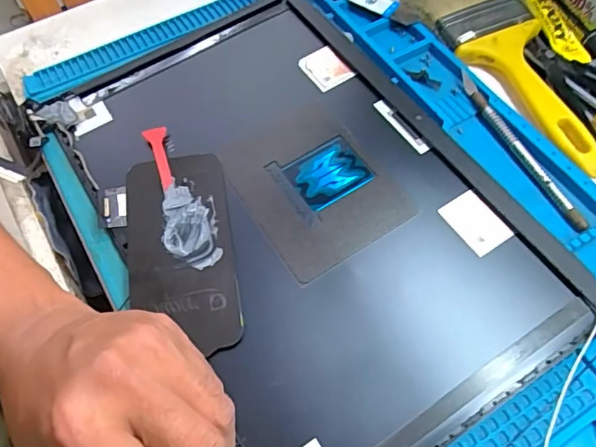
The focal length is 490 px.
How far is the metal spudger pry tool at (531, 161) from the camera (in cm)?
35.7
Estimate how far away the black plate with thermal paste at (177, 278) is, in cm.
32.4
